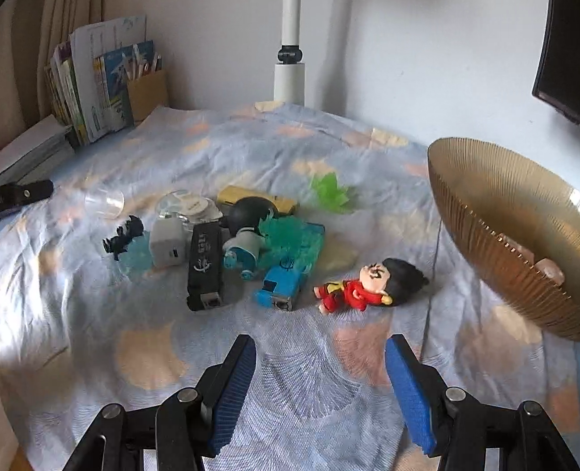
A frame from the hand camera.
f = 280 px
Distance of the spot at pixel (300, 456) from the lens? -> 10.1 cm.
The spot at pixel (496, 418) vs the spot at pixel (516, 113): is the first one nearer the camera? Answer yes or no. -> Yes.
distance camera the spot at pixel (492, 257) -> 12.3 cm.
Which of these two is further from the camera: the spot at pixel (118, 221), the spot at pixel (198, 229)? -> The spot at pixel (118, 221).
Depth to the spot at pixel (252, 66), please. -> 45.5 cm.
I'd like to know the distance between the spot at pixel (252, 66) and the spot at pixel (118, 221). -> 38.1 cm.
